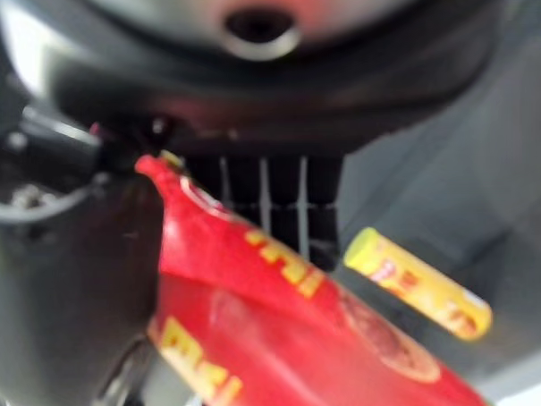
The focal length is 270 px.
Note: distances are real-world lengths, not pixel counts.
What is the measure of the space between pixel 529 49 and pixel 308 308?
481mm

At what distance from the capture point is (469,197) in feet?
1.442

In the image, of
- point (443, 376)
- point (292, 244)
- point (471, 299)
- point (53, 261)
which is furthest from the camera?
point (471, 299)

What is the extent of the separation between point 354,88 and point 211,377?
0.274ft

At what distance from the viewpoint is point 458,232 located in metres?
0.467

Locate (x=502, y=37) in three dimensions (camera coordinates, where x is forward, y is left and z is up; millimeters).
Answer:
(354, -303, 217)

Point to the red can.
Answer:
(284,340)

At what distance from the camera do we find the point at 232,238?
8.7 cm

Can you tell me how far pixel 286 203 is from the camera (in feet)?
0.349

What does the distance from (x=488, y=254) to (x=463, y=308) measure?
143mm

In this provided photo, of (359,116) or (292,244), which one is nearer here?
(359,116)

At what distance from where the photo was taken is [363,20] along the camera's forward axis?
0.048 metres

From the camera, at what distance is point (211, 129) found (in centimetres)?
6.4

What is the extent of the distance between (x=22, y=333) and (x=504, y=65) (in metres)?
0.524

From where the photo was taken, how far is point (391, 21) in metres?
0.048

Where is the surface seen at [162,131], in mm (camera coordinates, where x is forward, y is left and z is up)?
(64, 25, 17)

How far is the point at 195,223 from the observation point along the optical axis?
0.090 metres

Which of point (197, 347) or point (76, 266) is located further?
point (197, 347)
